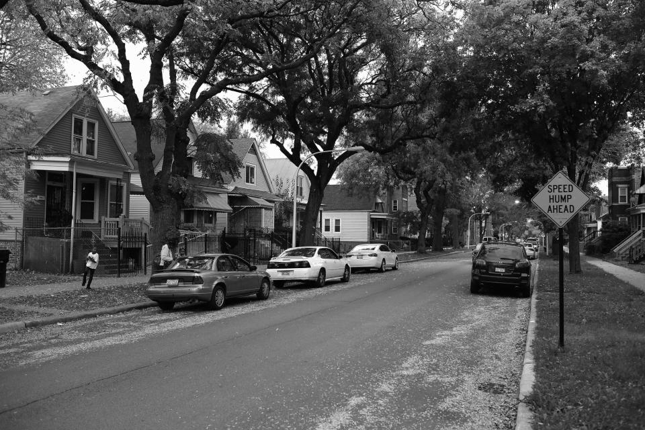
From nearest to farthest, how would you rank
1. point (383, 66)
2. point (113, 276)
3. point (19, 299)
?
point (19, 299), point (113, 276), point (383, 66)

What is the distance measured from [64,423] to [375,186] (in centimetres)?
4082

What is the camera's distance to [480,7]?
61.6ft

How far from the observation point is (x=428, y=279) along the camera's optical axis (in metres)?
21.3

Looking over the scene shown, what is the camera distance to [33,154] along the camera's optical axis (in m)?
17.2

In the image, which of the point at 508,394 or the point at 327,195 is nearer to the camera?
the point at 508,394

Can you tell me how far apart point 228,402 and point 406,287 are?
13.1 meters

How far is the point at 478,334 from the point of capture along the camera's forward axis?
9750mm

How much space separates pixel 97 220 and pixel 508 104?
62.9 ft

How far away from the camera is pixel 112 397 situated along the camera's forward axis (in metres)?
5.71

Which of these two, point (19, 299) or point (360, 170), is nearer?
point (19, 299)

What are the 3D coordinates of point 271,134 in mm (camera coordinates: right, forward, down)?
(-2681, 27297, -4223)

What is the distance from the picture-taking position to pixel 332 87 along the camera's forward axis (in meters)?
26.2

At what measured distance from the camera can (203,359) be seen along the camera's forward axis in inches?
296

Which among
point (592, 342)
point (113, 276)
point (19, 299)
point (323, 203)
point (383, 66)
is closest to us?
point (592, 342)

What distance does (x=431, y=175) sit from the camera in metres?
37.7

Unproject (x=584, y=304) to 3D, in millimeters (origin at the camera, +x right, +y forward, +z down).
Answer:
(6274, 12516, 2145)

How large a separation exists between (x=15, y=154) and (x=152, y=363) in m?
15.8

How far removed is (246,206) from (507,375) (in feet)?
99.9

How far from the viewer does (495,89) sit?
1919 cm

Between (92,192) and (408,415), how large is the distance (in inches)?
925

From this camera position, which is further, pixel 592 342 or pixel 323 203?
pixel 323 203

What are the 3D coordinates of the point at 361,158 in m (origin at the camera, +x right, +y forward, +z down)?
(3.19, 43.16, -4.68)
